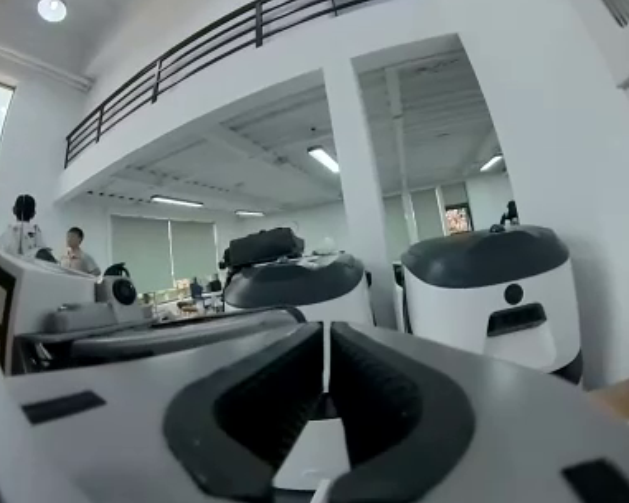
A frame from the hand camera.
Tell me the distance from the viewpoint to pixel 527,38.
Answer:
Roughly 0.52 m
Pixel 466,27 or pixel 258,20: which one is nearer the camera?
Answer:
Pixel 466,27
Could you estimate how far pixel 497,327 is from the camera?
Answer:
Roughly 0.55 m
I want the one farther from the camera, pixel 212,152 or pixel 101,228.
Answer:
Pixel 101,228
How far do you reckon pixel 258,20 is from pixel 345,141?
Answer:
Roughly 1.74 m
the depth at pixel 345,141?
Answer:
Roughly 1.39 m
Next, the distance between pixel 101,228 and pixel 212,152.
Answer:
Roughly 3.18 m
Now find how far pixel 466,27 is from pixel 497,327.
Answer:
Roughly 1.62 m
